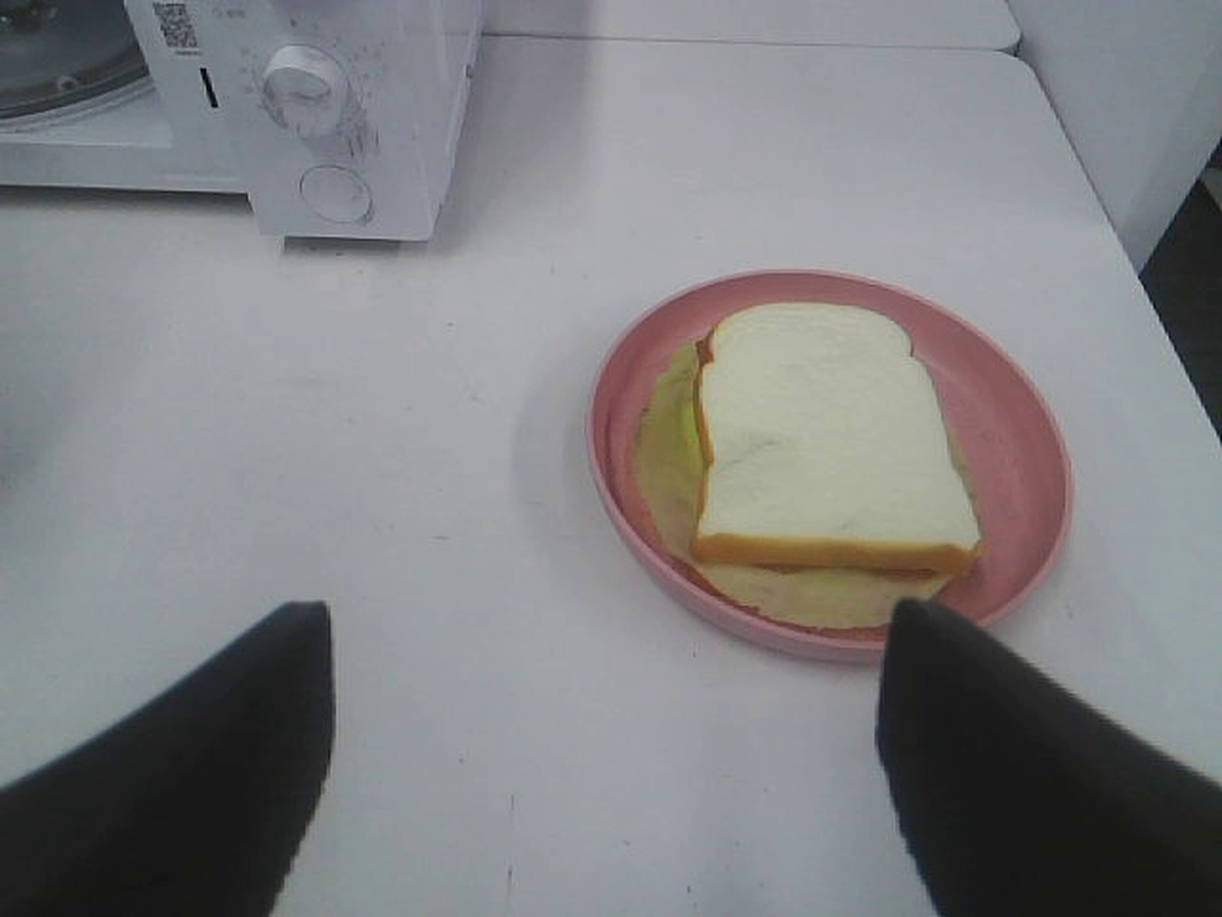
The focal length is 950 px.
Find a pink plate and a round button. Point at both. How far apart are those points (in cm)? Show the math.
Pink plate: pixel (1003, 425), depth ≈ 45.2 cm
Round button: pixel (337, 195), depth ≈ 49.5 cm
Offset in the image plane ≈ 34.7 cm
Depth offset = 49.5 - 45.2 = 4.3 cm
Total distance = √(offset in the image plane² + depth offset²) = √(34.7² + 4.3²) = 35.0 cm
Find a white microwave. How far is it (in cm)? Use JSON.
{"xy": [308, 106], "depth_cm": 43.6}
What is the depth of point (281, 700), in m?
0.10
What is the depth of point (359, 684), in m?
0.38
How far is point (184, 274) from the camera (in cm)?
52.2
